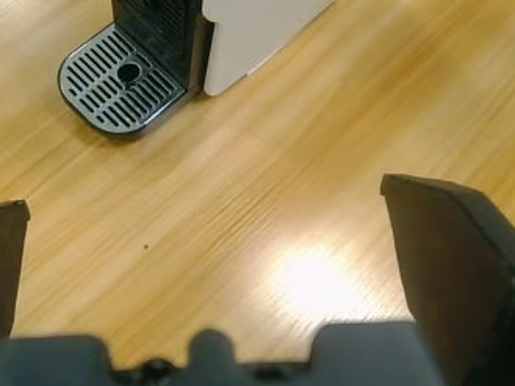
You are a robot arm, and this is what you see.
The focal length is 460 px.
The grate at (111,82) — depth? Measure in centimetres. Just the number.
36.2
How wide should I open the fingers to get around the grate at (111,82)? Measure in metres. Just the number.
0.082
